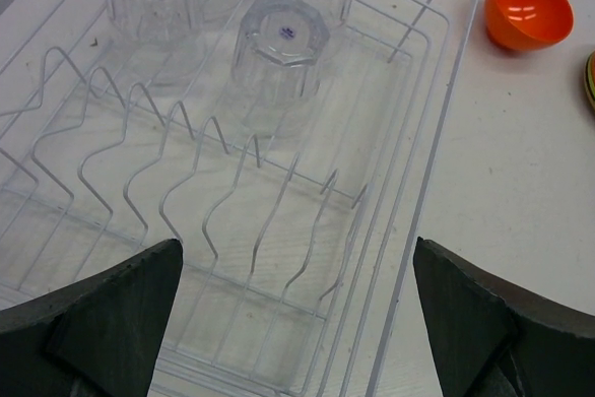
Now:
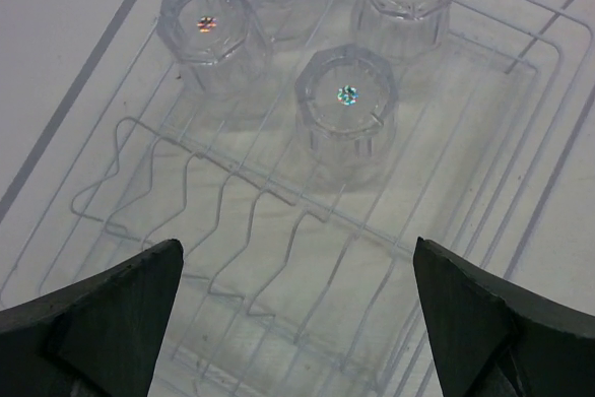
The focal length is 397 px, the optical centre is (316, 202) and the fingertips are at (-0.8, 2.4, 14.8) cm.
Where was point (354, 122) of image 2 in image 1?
[294, 55]
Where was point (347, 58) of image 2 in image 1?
[285, 5]
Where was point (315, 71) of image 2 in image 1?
[259, 11]
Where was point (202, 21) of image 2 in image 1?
out of view
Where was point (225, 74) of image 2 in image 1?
[168, 15]
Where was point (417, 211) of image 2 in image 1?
[336, 164]
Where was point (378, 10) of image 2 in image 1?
out of view
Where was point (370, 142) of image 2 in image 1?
[305, 76]
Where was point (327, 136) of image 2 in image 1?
[271, 64]
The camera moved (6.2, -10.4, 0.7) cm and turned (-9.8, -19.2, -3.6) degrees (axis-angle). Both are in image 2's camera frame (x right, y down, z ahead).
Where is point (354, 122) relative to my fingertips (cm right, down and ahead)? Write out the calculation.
In image 1: (294, 55)
Lens distortion: small
Corrected for the turn = (294, 55) rotated by (9.8, 19.2, 3.6) degrees = (448, -35)
Disparity in y = -35 - 122 = -157 px
Pixels from centre = -35 - 202 = -237 px
Depth = (focal length * move down - pixels from centre * move ahead) / disparity = (397 * (-10.4) - (-237) * 0.7) / (-157) = (-4128.8 - (-165.9)) / (-157) = -3962.9 / (-157) = 25.2 cm
Right of the camera = (x - centre x) * depth / focal length = (354 - 316) * 25.2 / 397 = 2.4 cm
Down from the camera = (y - centre y) * depth / focal length = (122 - 202) * 25.2 / 397 = -5.1 cm
Offset = (right, down, depth) - fingertips = (2.4, -5.1, 25.2) - (-0.8, 2.4, 14.8) = (3.2, -7.5, 10.4) cm
Between the fingers? no
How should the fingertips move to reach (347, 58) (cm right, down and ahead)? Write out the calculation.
In image 1: (285, 5)
Lens distortion: small
Corrected for the turn = (285, 5) rotated by (9.8, 19.2, 3.6) degrees = (442, -96)
Disparity in y = -96 - 58 = -154 px
Pixels from centre = -96 - 202 = -298 px
Depth = (focal length * move down - pixels from centre * move ahead) / disparity = (397 * (-10.4) - (-298) * 0.7) / (-154) = (-4128.8 - (-208.6)) / (-154) = -3920.2 / (-154) = 25.5 cm
Right of the camera = (x - centre x) * depth / focal length = (347 - 316) * 25.5 / 397 = 2.0 cm
Down from the camera = (y - centre y) * depth / focal length = (58 - 202) * 25.5 / 397 = -9.2 cm
Offset = (right, down, depth) - fingertips = (2.0, -9.2, 25.5) - (-0.8, 2.4, 14.8) = (2.8, -11.6, 10.7) cm
Between the fingers? no
